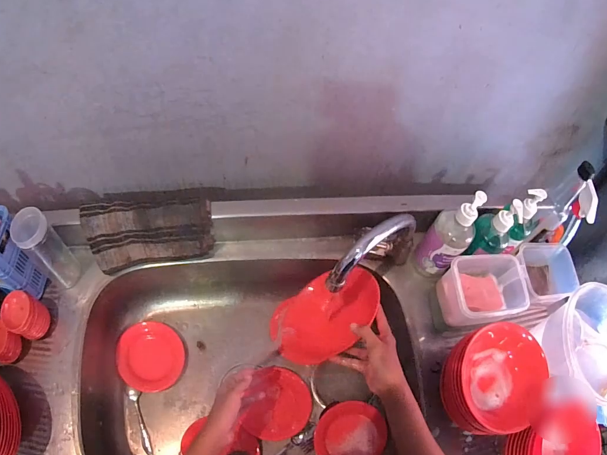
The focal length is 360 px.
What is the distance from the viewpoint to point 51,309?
19.85 inches

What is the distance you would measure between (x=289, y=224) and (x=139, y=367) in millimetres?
401

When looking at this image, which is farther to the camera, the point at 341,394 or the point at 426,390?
the point at 341,394

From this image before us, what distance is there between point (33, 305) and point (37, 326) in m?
0.038

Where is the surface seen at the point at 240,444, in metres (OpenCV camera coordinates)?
(-0.111, 0.394, 0.562)

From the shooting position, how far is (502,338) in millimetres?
453

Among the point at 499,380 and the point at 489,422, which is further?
the point at 499,380

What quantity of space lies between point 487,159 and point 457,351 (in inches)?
17.03

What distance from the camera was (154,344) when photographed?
2.026ft

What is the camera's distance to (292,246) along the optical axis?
0.641 meters

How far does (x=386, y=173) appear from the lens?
27.34 inches

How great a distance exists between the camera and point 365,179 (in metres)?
0.701

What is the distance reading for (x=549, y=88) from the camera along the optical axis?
529 millimetres

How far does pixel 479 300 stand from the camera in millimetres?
553

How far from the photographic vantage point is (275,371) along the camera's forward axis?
25.04 inches

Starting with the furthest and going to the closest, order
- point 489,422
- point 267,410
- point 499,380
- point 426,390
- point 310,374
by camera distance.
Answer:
point 310,374 > point 267,410 > point 426,390 > point 499,380 > point 489,422

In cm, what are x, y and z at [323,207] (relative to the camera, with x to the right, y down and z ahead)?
(3.4, -3.4, 61.3)

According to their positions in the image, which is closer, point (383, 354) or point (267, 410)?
point (383, 354)

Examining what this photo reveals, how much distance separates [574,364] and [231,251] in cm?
59.9

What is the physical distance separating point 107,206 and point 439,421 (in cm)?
65.1

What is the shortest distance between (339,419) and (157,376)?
35.7 centimetres

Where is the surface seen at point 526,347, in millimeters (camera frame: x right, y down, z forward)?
(353, 188, 467)

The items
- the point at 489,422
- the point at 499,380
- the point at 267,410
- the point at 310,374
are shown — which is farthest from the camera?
the point at 310,374
